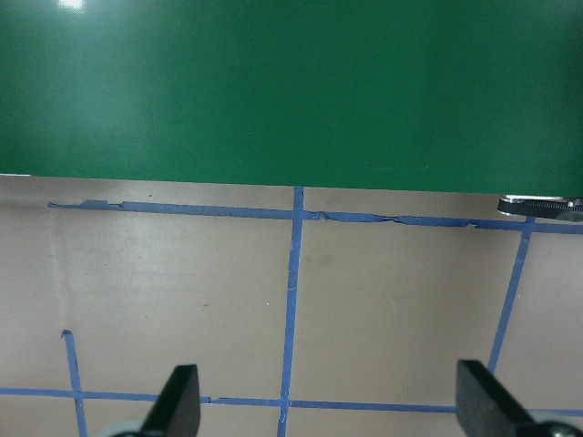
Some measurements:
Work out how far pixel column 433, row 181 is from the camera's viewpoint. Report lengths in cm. 34.2 cm from the camera.
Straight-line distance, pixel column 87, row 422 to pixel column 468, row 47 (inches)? That's roughly 22.6 in.
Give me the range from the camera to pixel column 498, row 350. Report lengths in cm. Approximately 48.5 cm.
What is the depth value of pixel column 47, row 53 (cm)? Approximately 31.2 cm.
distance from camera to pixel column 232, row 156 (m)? Depth: 0.336 m.
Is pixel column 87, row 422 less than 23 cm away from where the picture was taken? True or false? false
